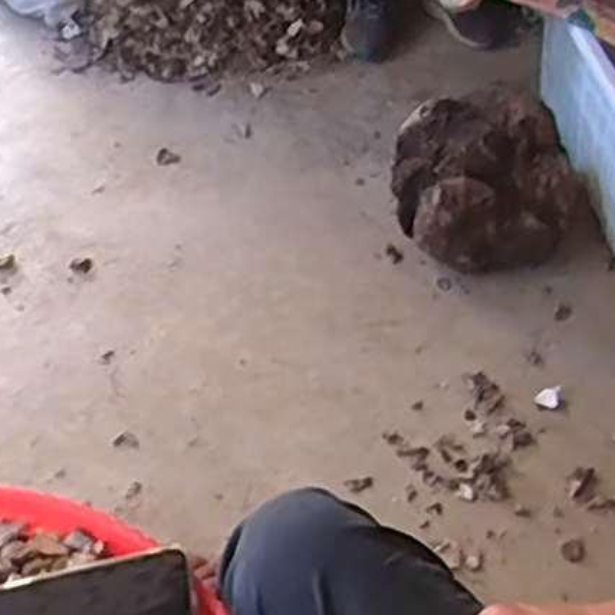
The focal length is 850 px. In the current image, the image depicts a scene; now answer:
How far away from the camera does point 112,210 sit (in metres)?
1.371

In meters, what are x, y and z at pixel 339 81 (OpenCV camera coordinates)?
(0.061, -0.435, 1.619)

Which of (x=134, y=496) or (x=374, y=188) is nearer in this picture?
(x=134, y=496)

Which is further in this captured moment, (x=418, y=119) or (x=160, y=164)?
(x=160, y=164)

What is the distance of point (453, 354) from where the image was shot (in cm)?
115.0

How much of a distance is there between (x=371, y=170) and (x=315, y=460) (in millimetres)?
556

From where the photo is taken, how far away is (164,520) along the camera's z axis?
0.998 m

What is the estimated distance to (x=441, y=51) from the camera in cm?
168.2

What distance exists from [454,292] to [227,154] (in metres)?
0.477

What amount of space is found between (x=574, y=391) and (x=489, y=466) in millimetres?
169

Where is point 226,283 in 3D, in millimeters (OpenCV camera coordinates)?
(-116, -35, 1250)

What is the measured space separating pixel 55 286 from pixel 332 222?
42.2 cm

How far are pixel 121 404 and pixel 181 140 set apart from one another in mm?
552

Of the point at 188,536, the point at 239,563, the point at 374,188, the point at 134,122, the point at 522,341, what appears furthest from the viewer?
the point at 134,122

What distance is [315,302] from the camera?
1.227m

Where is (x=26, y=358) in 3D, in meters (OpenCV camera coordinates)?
(-0.363, 0.064, 1.163)

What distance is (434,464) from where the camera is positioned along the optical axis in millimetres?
1038

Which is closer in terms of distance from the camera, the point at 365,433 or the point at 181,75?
the point at 365,433

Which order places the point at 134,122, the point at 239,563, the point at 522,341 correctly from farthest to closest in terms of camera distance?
1. the point at 134,122
2. the point at 522,341
3. the point at 239,563

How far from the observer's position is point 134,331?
1.190 m

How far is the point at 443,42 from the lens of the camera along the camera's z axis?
5.585 ft

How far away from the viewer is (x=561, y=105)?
141.6 centimetres

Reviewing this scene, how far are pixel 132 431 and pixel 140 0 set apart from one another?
3.081 ft
